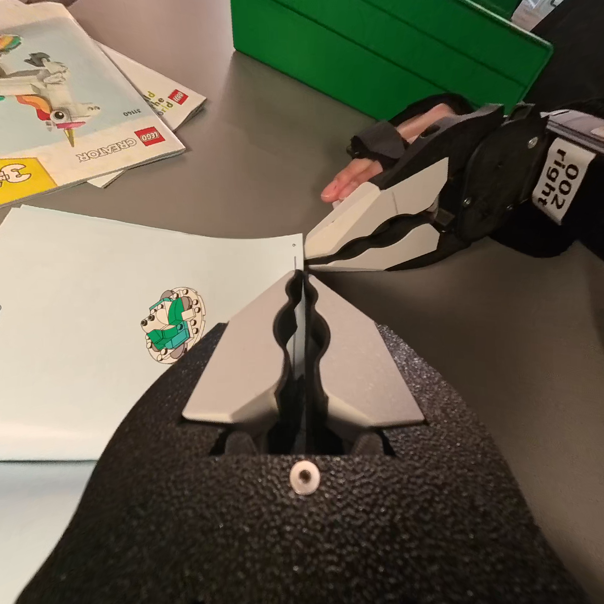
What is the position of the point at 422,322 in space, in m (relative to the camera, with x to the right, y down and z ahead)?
(0.088, 0.015, 0.186)

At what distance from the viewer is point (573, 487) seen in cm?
16.2

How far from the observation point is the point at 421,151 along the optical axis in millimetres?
130

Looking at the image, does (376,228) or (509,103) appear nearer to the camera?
(376,228)

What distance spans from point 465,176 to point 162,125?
21.5 centimetres

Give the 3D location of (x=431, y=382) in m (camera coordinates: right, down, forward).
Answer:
(0.038, 0.023, 0.074)

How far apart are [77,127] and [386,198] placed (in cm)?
21.4

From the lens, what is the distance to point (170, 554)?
0.041 m

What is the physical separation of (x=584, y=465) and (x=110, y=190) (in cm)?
36.5

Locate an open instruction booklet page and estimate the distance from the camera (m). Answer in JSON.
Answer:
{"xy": [97, 310], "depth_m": 0.134}

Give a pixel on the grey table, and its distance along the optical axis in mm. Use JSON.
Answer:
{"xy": [473, 343], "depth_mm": 190}

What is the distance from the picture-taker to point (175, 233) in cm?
16.5

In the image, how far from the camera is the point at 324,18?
0.224 meters

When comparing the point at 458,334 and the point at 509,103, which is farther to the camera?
the point at 509,103

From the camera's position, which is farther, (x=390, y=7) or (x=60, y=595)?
(x=390, y=7)

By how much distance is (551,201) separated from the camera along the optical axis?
0.151 metres

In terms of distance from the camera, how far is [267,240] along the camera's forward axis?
17.7cm

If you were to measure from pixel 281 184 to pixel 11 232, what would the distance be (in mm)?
168

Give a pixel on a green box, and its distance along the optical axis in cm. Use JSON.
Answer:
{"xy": [376, 48], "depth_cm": 22.9}

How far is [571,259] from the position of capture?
268mm
